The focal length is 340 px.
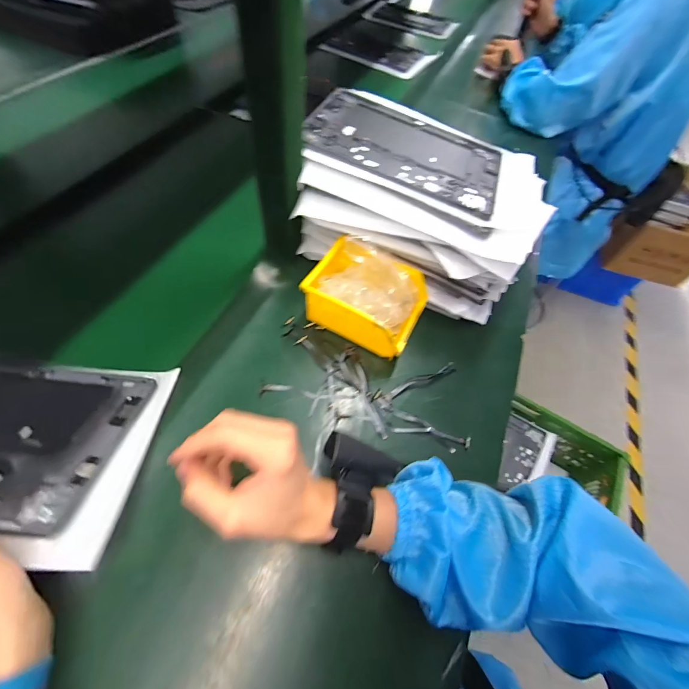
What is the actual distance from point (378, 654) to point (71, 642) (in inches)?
10.60

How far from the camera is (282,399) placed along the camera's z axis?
1.316 ft

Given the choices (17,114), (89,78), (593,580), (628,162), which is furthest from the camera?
(628,162)

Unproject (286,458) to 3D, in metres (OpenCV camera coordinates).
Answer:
(-0.043, 0.086, 0.256)

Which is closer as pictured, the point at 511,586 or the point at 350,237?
the point at 511,586

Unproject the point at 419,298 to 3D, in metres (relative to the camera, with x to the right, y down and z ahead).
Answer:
(0.097, -0.058, 0.446)

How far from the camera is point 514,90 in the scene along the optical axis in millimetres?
842

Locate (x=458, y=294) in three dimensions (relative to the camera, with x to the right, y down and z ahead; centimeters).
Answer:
(15.4, -6.7, 46.3)

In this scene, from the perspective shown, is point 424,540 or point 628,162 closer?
point 424,540

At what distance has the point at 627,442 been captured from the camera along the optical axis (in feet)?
4.00

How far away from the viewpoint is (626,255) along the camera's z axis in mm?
1289

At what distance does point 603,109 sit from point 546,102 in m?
0.14

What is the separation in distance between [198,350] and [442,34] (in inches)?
53.95

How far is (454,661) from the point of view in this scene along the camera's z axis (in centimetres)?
29.3

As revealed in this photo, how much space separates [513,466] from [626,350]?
827 millimetres

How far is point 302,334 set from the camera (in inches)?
17.67

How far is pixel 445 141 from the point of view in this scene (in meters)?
0.49

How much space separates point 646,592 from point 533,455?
29.16 inches

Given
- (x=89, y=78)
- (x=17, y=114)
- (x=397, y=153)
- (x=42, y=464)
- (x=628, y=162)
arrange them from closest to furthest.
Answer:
1. (x=42, y=464)
2. (x=397, y=153)
3. (x=17, y=114)
4. (x=89, y=78)
5. (x=628, y=162)

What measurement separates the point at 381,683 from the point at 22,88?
115.7 centimetres

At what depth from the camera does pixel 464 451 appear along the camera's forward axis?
39.4 cm

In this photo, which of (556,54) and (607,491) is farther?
(556,54)

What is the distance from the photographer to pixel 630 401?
1267 millimetres
